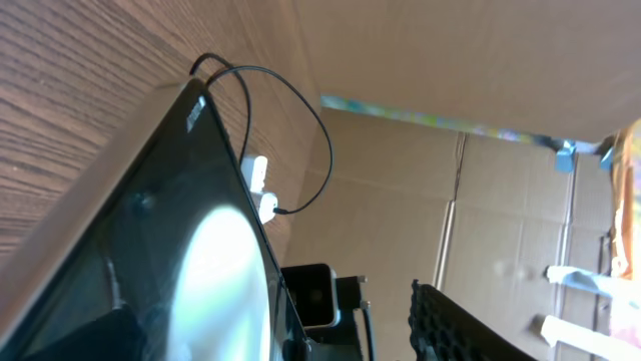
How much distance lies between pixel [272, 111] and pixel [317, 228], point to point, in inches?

17.6 inches.

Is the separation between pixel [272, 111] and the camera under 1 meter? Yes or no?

Yes.

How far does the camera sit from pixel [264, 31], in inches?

20.1 inches.

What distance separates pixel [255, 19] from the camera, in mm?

472 millimeters.

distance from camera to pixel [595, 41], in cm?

55.1 centimeters.

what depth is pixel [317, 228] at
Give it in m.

0.965 meters.

